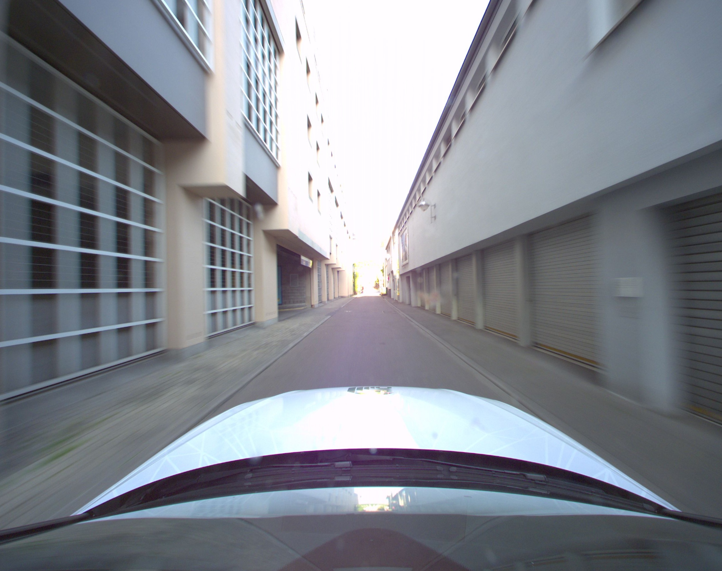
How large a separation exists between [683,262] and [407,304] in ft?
63.1

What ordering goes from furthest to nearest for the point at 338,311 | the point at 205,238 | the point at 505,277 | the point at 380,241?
the point at 380,241, the point at 338,311, the point at 505,277, the point at 205,238

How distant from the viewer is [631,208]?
326cm

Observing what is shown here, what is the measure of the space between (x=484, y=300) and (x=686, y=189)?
6.16m

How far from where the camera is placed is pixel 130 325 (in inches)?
189

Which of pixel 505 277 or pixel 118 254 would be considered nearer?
pixel 118 254

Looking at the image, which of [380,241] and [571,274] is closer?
[571,274]

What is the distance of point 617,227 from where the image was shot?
11.4 feet

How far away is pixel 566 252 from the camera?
5.20 metres

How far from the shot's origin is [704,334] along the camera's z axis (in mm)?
2890

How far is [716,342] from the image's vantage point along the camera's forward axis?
2.78 m

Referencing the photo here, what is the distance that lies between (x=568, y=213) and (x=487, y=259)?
423 centimetres

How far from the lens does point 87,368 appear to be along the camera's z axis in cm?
411

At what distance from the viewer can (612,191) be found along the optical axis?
3515mm

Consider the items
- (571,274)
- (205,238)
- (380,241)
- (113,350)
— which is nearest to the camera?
(113,350)

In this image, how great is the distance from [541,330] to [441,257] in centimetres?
568

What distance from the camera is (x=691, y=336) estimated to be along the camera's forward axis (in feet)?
9.86

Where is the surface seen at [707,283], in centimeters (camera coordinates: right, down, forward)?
(362, -1, 287)

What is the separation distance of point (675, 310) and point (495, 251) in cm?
528

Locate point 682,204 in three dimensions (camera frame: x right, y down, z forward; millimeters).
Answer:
(3594, -895, 3074)

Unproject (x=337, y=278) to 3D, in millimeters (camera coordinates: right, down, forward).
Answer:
(-3627, -677, 34688)

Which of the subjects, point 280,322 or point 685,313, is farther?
point 280,322

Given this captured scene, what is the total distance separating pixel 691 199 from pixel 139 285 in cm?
809
